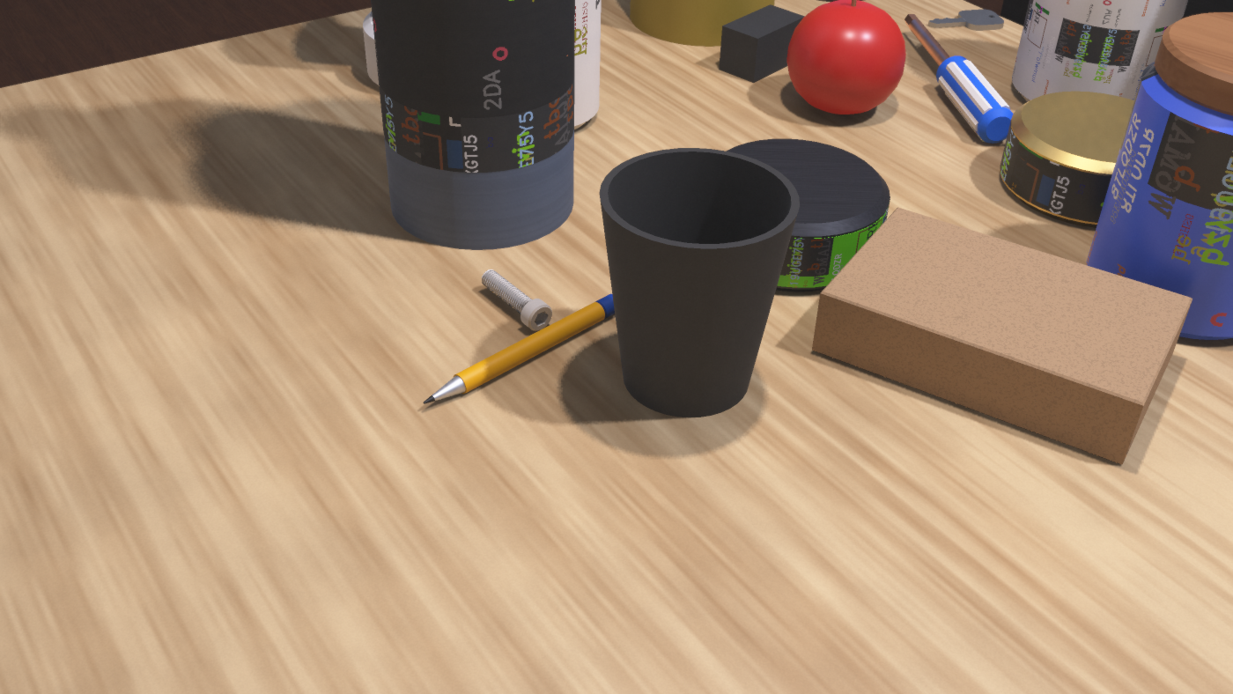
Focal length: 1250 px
ok so the block at (757, 43) and the cup at (694, 289), which one is further away from the camera in this shot
=> The block, I'd say.
What's farther from the viewpoint: the point at (1084, 143) or the pen at (525, 349)?
=> The point at (1084, 143).
please estimate depth for the screwdriver at (966, 88)
Roughly is fine.
=> Roughly 68 centimeters from the viewpoint.
Say whether the point at (1022, 149) is located less than 30 centimeters from the camera that shot this.
=> no
Between the screwdriver at (966, 88) and the pen at (525, 349), how far is it? Roughly is fine.
=> Best guess: 32 centimeters.
